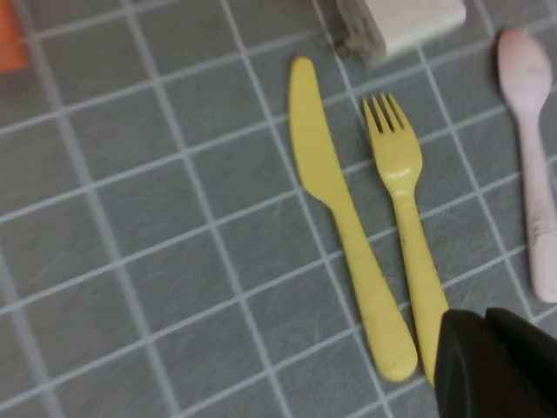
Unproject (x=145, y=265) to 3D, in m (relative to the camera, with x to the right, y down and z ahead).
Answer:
(-0.066, 0.025, 0.266)

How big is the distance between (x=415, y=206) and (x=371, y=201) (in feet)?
0.078

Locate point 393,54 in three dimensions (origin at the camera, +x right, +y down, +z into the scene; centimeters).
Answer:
(6.6, -9.0, 29.4)

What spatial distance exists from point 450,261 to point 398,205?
0.142 feet

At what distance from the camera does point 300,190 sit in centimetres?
28.4

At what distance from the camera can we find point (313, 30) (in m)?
0.298

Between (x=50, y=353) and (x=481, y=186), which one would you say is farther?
(x=481, y=186)

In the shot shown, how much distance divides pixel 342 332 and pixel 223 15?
184mm

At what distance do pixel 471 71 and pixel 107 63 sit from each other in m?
0.203

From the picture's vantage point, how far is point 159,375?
0.855 ft

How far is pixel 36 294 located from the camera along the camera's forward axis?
0.840 feet

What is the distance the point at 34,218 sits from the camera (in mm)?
260

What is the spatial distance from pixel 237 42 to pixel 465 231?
0.164 m

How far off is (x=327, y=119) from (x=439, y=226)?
86 millimetres

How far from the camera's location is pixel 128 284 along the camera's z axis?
0.864ft

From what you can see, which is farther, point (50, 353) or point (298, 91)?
point (298, 91)

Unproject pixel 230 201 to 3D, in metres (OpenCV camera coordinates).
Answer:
(-0.024, -0.008, 0.277)

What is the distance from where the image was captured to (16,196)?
0.854ft

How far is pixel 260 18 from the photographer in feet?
0.965

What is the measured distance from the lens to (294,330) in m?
0.273
